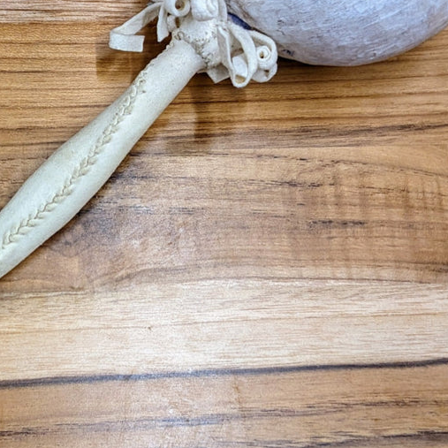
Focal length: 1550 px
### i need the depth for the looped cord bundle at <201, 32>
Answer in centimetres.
55.3 cm

